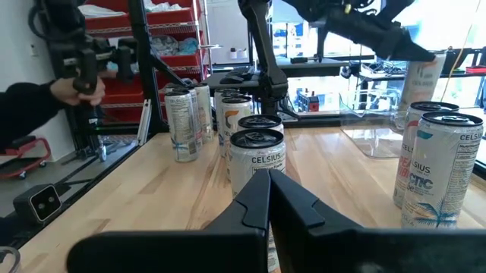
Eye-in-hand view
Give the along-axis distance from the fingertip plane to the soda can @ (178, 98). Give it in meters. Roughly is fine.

0.41 m

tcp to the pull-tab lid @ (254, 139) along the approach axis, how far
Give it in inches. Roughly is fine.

4 in

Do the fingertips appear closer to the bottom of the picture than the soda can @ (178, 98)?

yes

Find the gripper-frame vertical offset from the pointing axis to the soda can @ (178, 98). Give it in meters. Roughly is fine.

0.05 m down

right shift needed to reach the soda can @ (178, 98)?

no

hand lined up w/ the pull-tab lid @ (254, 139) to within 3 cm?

yes

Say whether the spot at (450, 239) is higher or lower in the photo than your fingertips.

lower

